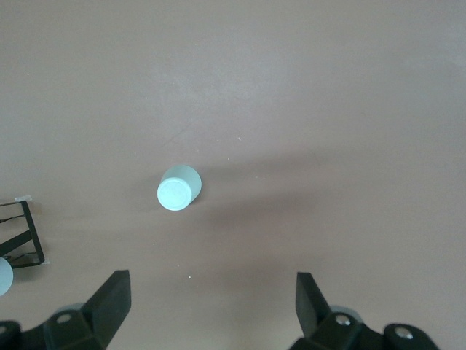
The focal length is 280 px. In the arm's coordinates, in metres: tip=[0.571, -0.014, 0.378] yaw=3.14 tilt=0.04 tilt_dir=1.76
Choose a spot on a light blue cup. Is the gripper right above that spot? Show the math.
Light blue cup: pixel (180, 185)
Spot straight below the gripper: (225, 176)
Error right in the image ≈ -0.072 m
Error up in the image ≈ 0.000 m
Image right, in the arm's axes = (cos(yaw), sin(yaw)) = (cos(3.14), sin(3.14)) = (-1.000, 0.002)
Image up, in the arm's axes = (-sin(yaw), cos(yaw)) = (-0.002, -1.000)
Move = error right × image right + error up × image up = -0.072 × (-1.000, 0.002) + 0.000 × (-0.002, -1.000) = (0.072, 0.000) m
Goal = tip + move = (0.571, -0.014) + (0.072, 0.000) = (0.643, -0.014) m
Length of the move = √(0.072² + 0.000²) = 0.072 m
Lined up (within 0.02 m)? 0.072 ≥ 0.02, so no
